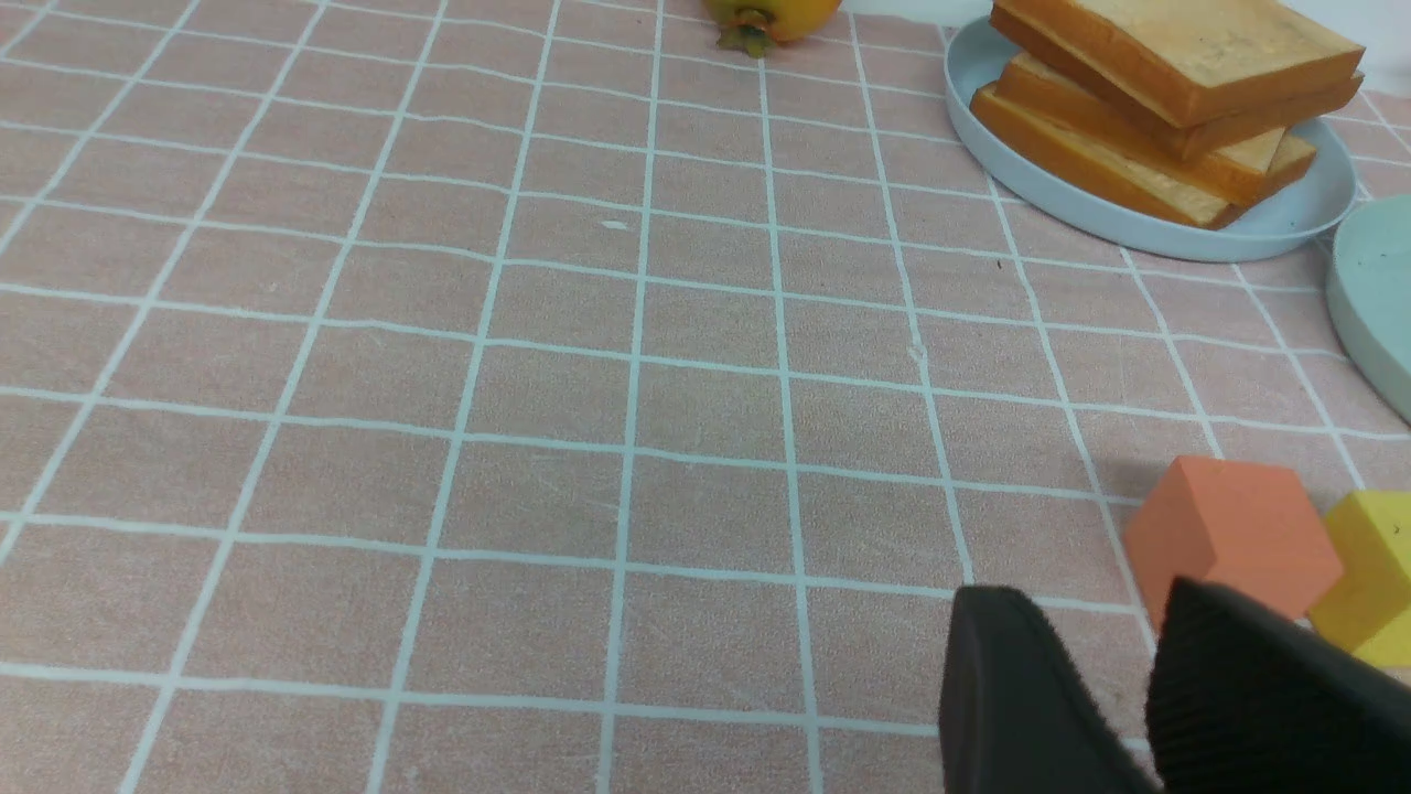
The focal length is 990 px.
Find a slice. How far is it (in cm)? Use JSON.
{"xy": [1075, 158], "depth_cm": 40.3}
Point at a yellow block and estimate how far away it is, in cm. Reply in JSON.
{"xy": [1359, 615], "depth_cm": 26.0}
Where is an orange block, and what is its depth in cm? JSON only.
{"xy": [1227, 525], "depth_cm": 24.6}
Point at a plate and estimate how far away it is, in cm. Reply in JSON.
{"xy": [1310, 205], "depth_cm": 42.7}
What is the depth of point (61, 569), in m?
0.21
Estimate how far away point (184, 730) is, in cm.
19.6
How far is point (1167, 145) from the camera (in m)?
0.39
